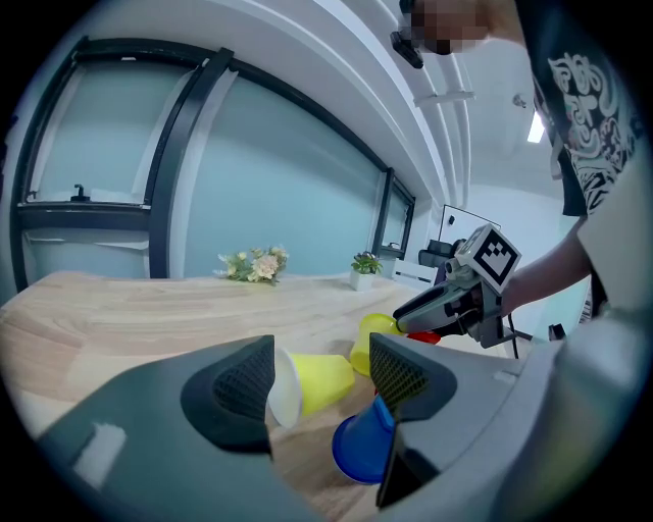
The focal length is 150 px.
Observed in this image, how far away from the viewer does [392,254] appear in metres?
2.06

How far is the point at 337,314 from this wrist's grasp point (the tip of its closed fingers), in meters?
0.26

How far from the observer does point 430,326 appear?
16.7 centimetres

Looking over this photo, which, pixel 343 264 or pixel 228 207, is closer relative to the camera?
pixel 228 207

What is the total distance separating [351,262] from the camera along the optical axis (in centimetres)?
146.5

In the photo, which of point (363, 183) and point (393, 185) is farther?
point (393, 185)

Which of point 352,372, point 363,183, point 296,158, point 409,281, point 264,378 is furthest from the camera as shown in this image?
point 363,183

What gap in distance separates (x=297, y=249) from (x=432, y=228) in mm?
2204

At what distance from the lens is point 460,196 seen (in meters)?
2.00

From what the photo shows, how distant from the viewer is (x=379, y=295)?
1.789 feet

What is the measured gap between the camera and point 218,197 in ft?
2.08

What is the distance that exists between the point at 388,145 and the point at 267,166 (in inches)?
40.05

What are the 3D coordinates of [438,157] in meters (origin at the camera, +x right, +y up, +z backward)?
(1.261, 1.144, -1.311)

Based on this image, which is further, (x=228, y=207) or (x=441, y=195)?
(x=441, y=195)

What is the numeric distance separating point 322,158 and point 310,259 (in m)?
0.74

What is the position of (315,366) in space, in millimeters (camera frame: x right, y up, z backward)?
(-10, -100, -124)

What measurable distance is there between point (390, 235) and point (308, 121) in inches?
63.11

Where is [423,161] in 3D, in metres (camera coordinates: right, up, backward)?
(1.110, 1.108, -1.397)

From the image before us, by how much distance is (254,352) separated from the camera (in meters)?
0.07

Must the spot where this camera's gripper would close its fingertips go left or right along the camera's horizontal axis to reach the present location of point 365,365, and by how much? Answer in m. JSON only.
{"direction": "right", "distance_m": 0.044}

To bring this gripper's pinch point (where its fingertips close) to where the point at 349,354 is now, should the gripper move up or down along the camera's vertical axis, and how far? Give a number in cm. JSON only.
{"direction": "down", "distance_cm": 10.1}

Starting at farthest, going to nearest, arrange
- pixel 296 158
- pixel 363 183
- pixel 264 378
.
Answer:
pixel 363 183
pixel 296 158
pixel 264 378

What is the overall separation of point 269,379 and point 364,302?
0.41 meters

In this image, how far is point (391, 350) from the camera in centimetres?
6.9

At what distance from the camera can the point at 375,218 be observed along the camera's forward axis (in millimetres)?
1547

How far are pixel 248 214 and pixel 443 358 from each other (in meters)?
0.89

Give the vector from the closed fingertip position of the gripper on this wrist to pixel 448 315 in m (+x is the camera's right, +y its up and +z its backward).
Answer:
(0.148, -0.019, -0.049)
